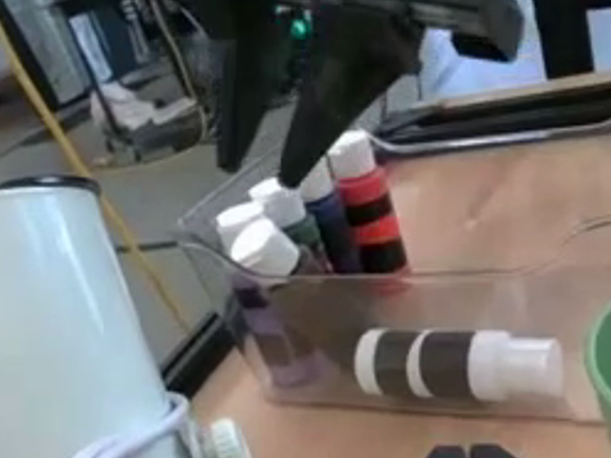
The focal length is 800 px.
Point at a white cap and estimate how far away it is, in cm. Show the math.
Location: (267, 252)
Endpoints: (242, 230), (287, 275)
Apparent span = √((287 - 242)² + (275 - 230)²) = 64 px
Physical span ≈ 3.3 cm
Distance = focal length × physical span / apparent span = 800 × 3.3 / 64 = 41.2 cm
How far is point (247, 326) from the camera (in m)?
0.417
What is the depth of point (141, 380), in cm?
21.1
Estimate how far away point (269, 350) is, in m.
0.420
